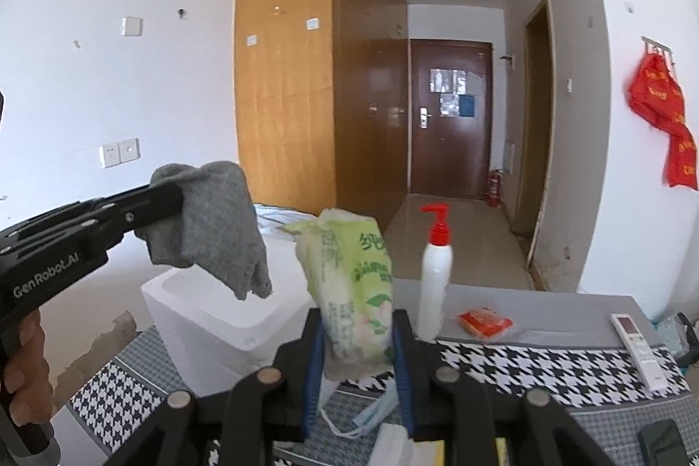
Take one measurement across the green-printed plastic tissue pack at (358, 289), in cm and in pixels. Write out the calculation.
True size ~ 3.3 cm
Opposite edges: (316, 301), (392, 280)
Apparent size = sqrt((392 - 316)**2 + (301 - 280)**2) = 79 px
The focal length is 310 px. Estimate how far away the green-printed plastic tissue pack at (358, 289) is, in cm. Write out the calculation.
Depth = focal length * true size / apparent size = 310 * 3.3 / 79 = 12.9 cm
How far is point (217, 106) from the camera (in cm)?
135.7
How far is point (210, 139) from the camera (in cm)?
136.1
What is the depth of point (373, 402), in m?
0.330
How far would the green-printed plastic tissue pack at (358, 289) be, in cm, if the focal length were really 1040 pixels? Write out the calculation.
Depth = focal length * true size / apparent size = 1040 * 3.3 / 79 = 43.4 cm
